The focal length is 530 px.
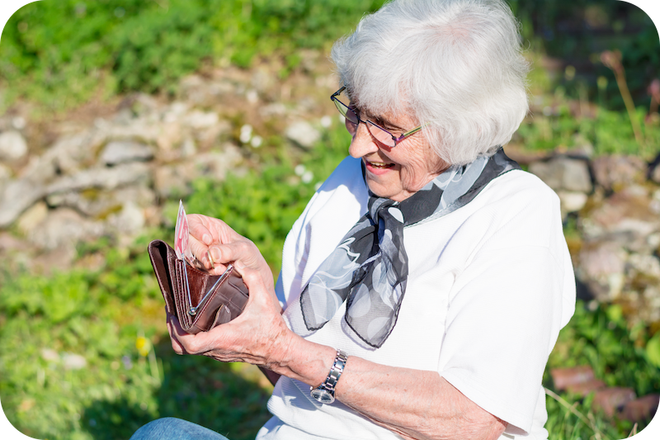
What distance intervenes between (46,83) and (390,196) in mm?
5183

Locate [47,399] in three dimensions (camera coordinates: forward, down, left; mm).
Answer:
(3117, 1054, 1656)

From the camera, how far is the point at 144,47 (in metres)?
5.37

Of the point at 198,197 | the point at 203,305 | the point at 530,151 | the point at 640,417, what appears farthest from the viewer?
the point at 530,151

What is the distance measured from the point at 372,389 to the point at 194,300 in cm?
51

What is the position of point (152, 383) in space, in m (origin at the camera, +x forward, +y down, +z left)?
(3.15, 0.97, 1.05)

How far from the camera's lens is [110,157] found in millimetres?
4777

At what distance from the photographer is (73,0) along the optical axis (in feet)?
18.6

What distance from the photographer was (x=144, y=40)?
5.28m

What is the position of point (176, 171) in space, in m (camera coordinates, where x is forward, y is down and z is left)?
(4.68, -0.43, 1.35)

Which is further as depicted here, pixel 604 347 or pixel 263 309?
pixel 604 347

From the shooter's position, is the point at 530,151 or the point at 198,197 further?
the point at 530,151

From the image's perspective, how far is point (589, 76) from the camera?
608 cm

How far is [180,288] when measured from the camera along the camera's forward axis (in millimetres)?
1351

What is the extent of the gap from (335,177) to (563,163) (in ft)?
9.98

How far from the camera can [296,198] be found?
13.7ft

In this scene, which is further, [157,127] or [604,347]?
[157,127]

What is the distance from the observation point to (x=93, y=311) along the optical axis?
3850 millimetres

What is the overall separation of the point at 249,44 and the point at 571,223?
3.76 meters

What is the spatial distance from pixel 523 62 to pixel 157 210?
3.62 metres

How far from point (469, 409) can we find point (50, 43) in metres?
5.84

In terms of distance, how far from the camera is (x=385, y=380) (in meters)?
1.37

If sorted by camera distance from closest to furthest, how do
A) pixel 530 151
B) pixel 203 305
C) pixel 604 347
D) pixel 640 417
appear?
pixel 203 305, pixel 640 417, pixel 604 347, pixel 530 151
